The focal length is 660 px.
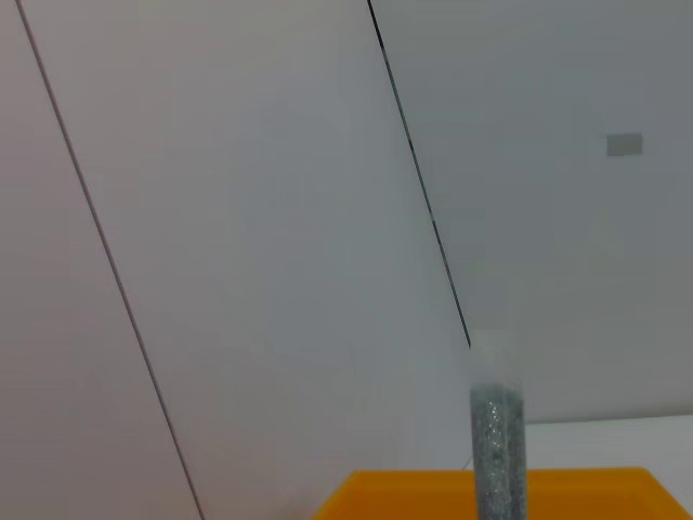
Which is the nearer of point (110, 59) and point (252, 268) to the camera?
point (110, 59)

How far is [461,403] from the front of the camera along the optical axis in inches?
27.28

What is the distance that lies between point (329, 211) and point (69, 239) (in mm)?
247

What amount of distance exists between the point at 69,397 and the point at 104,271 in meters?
0.070

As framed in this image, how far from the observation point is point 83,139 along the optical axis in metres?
0.369

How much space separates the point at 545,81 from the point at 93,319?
46.8 cm

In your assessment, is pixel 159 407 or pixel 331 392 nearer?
pixel 159 407

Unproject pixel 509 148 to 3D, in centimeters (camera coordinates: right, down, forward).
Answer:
(16.9, -11.3, 65.6)

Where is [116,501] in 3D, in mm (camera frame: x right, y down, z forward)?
(-115, 123, 344)

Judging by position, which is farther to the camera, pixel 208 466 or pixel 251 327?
pixel 251 327

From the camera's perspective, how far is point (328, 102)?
58.4cm

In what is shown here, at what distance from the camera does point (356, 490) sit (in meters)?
0.428

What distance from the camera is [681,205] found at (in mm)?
599

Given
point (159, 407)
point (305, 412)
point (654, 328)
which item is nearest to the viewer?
point (159, 407)

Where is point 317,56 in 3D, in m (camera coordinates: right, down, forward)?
(-0.019, -0.181, 0.583)

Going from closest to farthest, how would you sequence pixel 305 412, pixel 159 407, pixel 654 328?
pixel 159 407 < pixel 305 412 < pixel 654 328

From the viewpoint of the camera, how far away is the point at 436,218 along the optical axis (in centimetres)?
71.1

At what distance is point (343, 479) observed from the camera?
0.503m

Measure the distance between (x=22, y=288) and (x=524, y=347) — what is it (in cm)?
52.7

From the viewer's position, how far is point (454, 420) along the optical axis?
0.672 metres

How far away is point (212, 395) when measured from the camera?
0.410 meters

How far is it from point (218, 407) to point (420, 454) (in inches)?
10.16

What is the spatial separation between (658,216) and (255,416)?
1.361 ft
